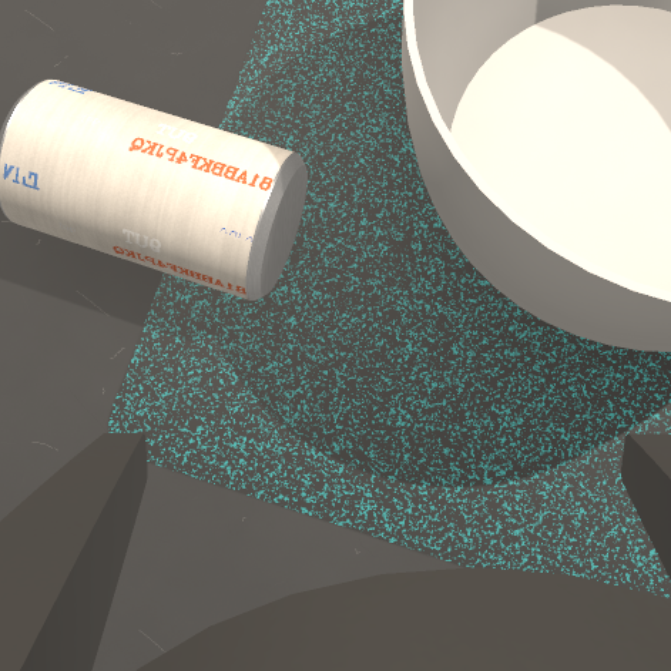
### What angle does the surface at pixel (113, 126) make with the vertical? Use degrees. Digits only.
71

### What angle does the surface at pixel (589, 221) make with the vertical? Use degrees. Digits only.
90

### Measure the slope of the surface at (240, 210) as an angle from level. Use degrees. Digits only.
14

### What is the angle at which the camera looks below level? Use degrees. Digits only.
76

